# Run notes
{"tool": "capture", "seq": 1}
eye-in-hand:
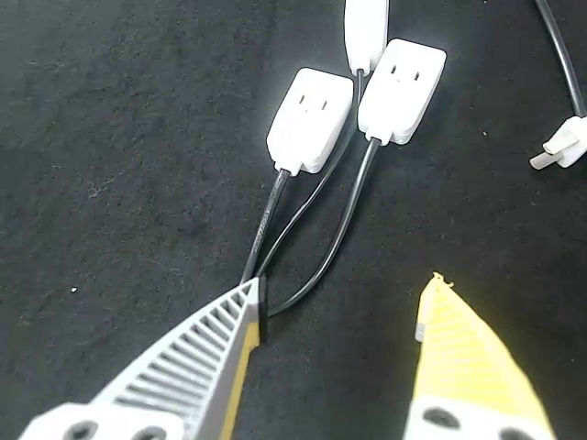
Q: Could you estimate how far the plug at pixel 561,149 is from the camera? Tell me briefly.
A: 183 millimeters.
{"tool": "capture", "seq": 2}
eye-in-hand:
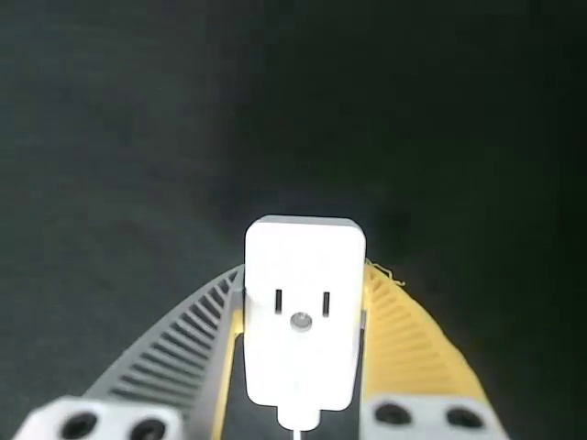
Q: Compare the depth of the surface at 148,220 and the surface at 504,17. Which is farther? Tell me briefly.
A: Looks like the surface at 148,220.
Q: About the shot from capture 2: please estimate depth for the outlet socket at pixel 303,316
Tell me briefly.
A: Maybe 108 millimeters.
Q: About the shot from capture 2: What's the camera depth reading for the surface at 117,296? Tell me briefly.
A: 138 millimeters or so.
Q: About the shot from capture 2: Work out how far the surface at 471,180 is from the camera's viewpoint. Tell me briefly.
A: About 117 millimeters.
